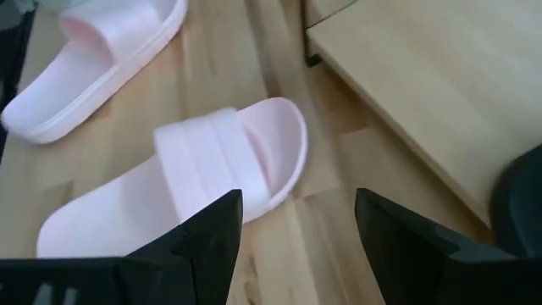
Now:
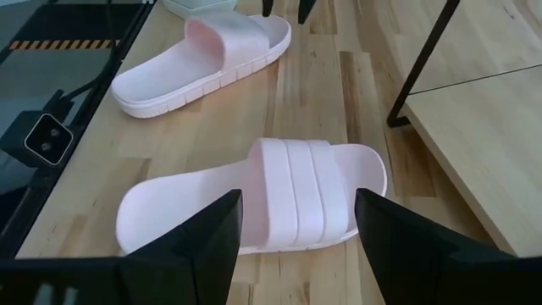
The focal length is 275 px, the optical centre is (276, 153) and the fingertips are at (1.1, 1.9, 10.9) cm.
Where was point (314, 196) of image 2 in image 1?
[223, 171]
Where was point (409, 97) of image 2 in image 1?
[310, 30]
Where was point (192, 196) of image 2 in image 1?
[114, 207]
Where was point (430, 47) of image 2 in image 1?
out of view
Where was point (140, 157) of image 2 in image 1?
[61, 182]
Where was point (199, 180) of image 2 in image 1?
[116, 189]
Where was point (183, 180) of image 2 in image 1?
[101, 194]
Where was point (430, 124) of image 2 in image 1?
[340, 55]
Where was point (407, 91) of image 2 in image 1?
[304, 24]
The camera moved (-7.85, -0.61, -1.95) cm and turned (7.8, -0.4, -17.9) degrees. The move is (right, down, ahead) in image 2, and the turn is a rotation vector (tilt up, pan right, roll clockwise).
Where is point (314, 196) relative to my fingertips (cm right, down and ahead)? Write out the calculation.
Same point in image 1: (223, 171)
Lens distortion: small
Without the rotation = (223, 171) rotated by (-7.8, 0.4, 17.9) degrees = (215, 191)
Shift in x = 215 - 314 = -99 px
Pixels from centre = 215 - 276 = -61 px
Depth = (focal length × move right - pixels from centre × move ahead) / shift = (275 × (-7.85) - (-61) × (-1.95)) / (-99) = (-2158.75 - 118.95) / (-99) = -2277.7 / (-99) = 23.0 cm
Right of the camera = (x - centre x) × depth / focal length = (314 - 276) × 23.0 / 275 = 3.2 cm
Down from the camera = (y - centre y) × depth / focal length = (196 - 153) × 23.0 / 275 = 3.6 cm
From the fingertips = (right, down, depth) - fingertips = (3.2, 3.6, 23.0) - (1.1, 1.9, 10.9) = (2.1, 1.7, 12.1) cm
Would closing now pinch that exact spot? no
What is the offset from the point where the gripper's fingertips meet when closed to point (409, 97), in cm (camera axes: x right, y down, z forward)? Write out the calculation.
Same point in image 1: (310, 30)
Lens distortion: small
Without the rotation = (310, 30) rotated by (-7.8, 0.4, 17.9) degrees = (339, 88)
Shift in x = 339 - 409 = -70 px
Pixels from centre = 339 - 276 = 63 px
Depth = (focal length × move right - pixels from centre × move ahead) / shift = (275 × (-7.85) - 63 × (-1.95)) / (-70) = (-2158.75 - (-122.85)) / (-70) = -2035.9 / (-70) = 29.1 cm
Right of the camera = (x - centre x) × depth / focal length = (409 - 276) × 29.1 / 275 = 14.1 cm
Down from the camera = (y - centre y) × depth / focal length = (97 - 153) × 29.1 / 275 = -5.9 cm
From the fingertips = (right, down, depth) - fingertips = (14.1, -5.9, 29.1) - (1.1, 1.9, 10.9) = (13.0, -7.8, 18.2) cm
Would closing now pinch that exact spot? no
